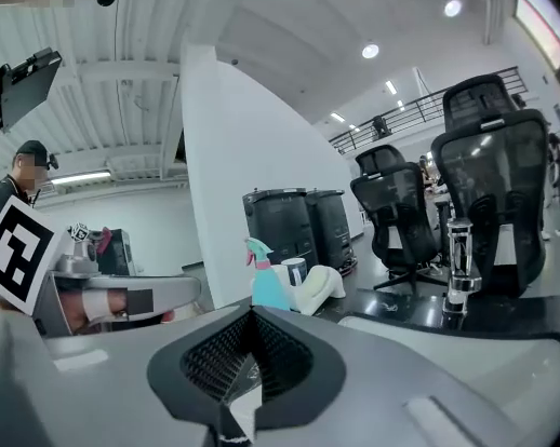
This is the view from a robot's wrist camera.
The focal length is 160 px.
In the real scene, the point at (322, 130) and the point at (174, 89) are separated by 6.43 metres, point to point.
Between the point at (392, 305) and the point at (121, 170), the one closer to the camera is the point at (392, 305).
As the crow flies, the point at (288, 307) to the point at (284, 208) is 1.00 metres.
The z-distance from the camera to the point at (322, 130) is 6.38 metres.
The camera sees the point at (284, 208) at a depth of 1.28 metres.
